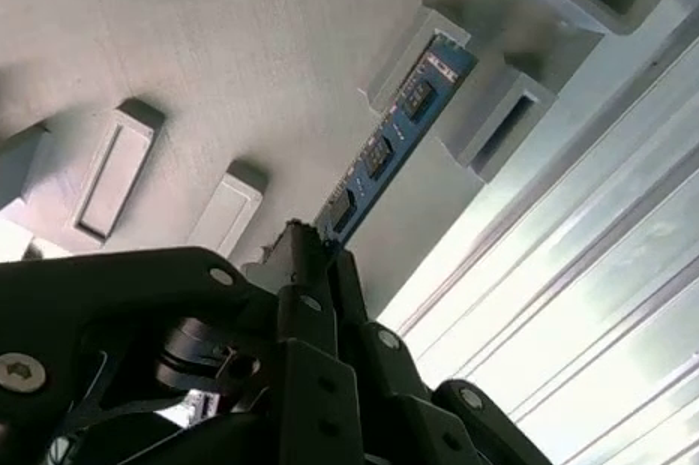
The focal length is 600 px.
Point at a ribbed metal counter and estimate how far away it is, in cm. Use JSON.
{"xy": [605, 287], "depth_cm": 25.5}
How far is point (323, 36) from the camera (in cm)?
21.1
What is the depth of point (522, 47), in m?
0.206
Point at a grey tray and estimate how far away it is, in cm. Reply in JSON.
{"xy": [245, 62], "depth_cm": 21.8}
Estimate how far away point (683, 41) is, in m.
0.206
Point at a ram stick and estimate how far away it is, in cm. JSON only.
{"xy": [402, 116], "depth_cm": 15.0}
